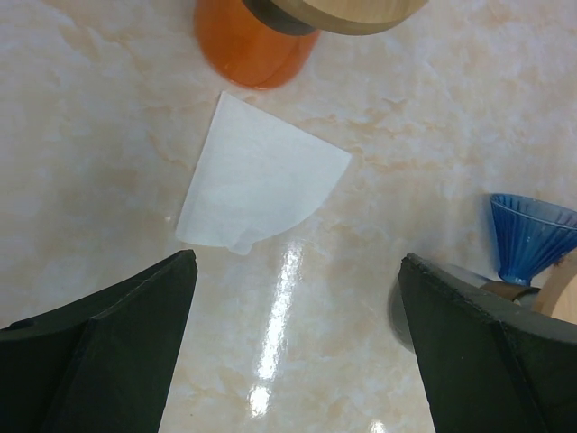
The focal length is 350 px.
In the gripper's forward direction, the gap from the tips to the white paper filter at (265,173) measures 0.122 m.
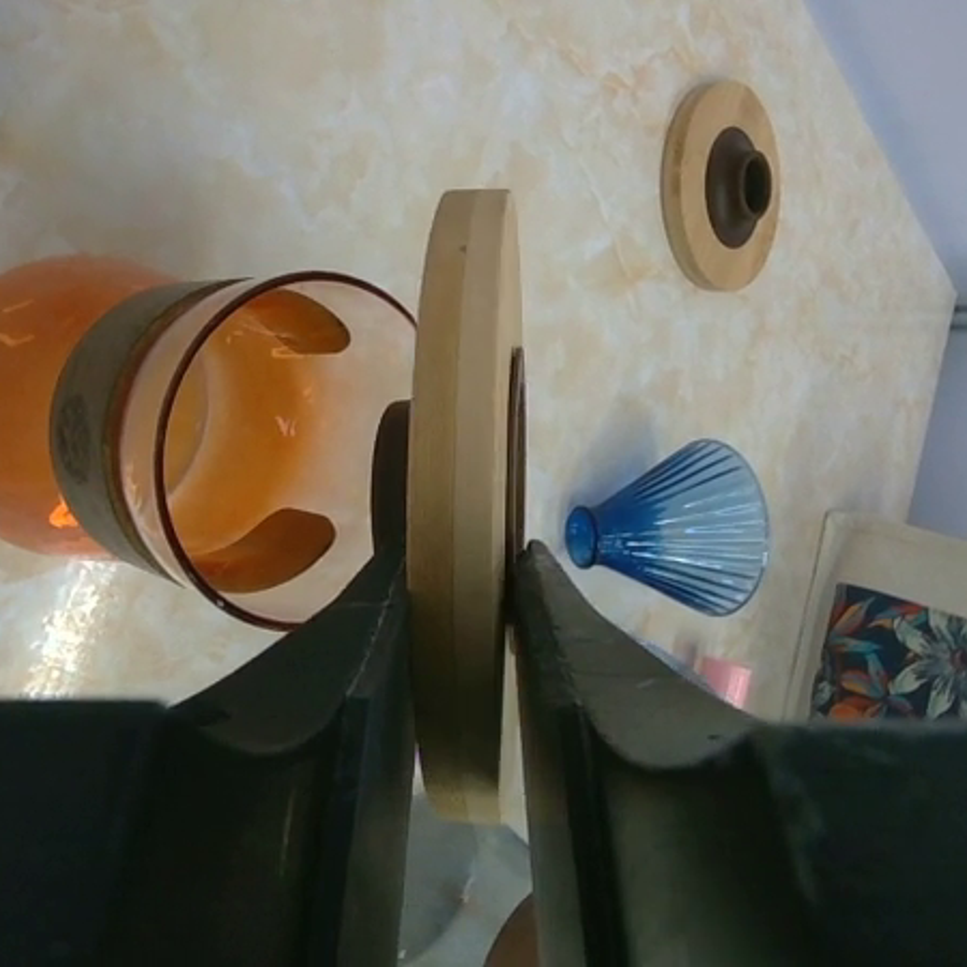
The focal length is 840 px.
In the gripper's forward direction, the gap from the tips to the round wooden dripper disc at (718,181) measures 0.343 m.
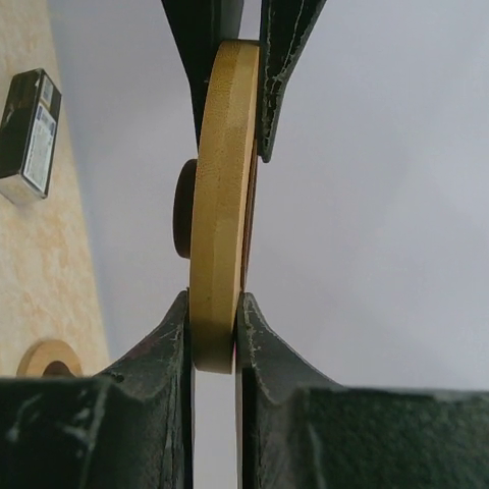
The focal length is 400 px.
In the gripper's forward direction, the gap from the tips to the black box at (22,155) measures 0.289 m.
